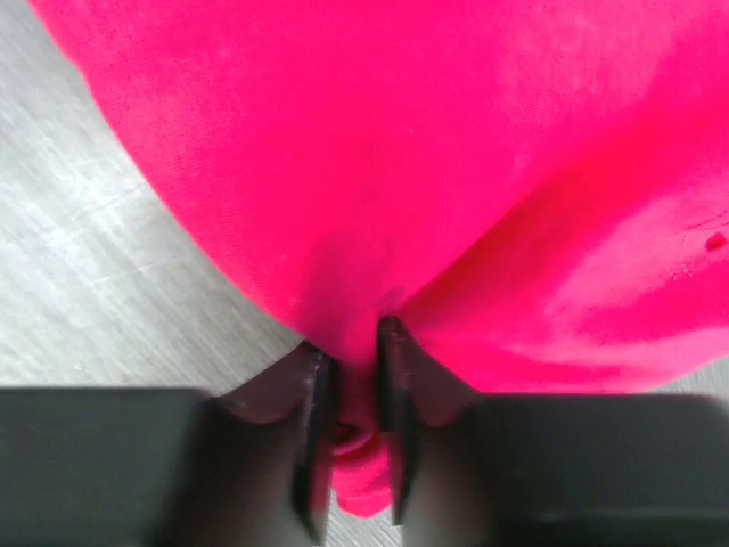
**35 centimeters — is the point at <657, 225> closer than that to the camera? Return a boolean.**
true

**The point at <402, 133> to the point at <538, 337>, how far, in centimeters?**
8.8

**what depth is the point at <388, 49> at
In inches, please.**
4.5

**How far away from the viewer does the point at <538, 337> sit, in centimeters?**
15.9

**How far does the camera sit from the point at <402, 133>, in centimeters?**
12.2

